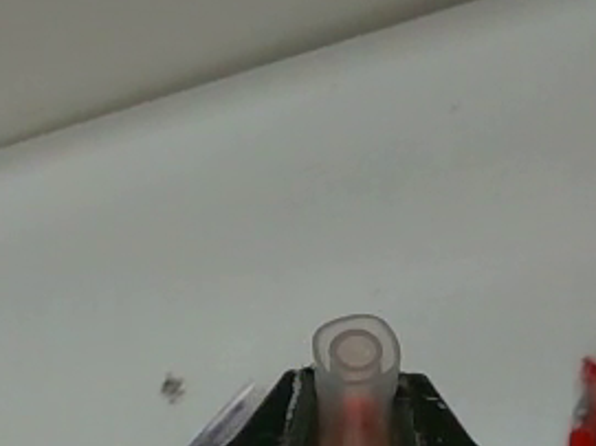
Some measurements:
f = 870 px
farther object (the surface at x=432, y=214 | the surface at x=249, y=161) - The surface at x=249, y=161.
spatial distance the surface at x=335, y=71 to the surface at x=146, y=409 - 0.262 metres.
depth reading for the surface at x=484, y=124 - 0.512 metres.
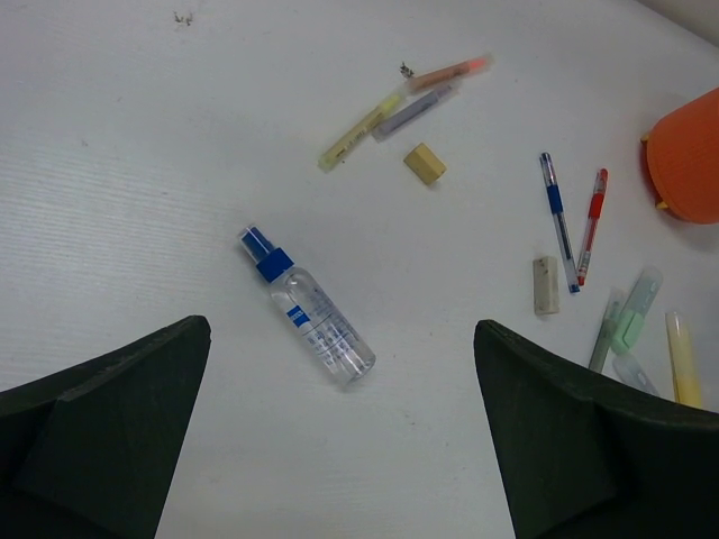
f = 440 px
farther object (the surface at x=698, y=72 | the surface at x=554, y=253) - The surface at x=698, y=72.
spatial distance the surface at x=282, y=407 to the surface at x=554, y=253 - 0.308 metres.
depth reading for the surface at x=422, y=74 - 0.419 metres.
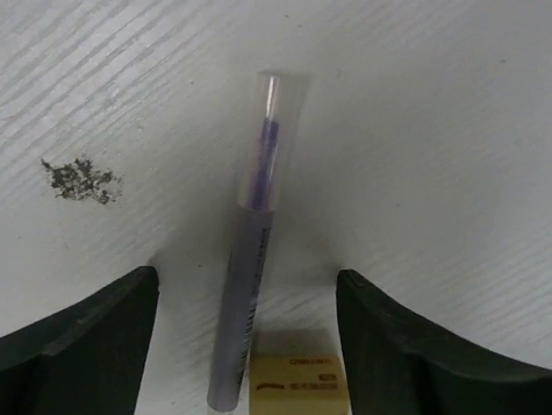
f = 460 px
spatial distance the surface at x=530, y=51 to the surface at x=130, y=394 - 0.146 metres.
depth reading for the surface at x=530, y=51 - 0.131 metres.
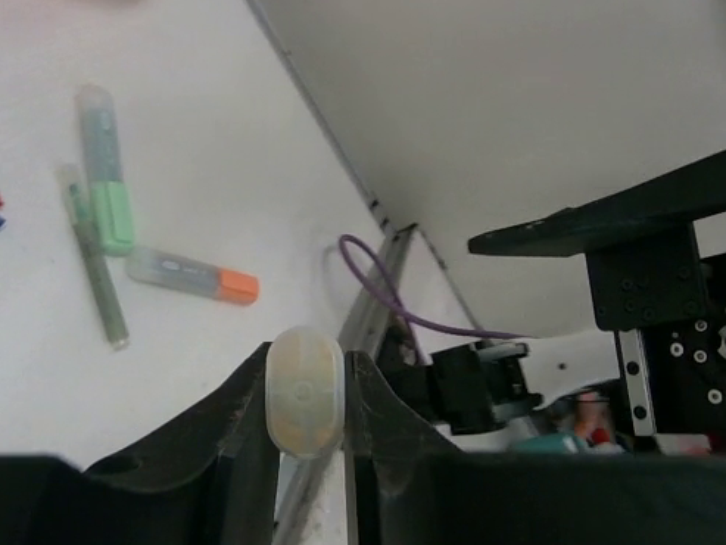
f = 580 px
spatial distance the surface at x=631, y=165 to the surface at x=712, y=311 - 0.549 metres.
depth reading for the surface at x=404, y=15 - 0.706 metres.
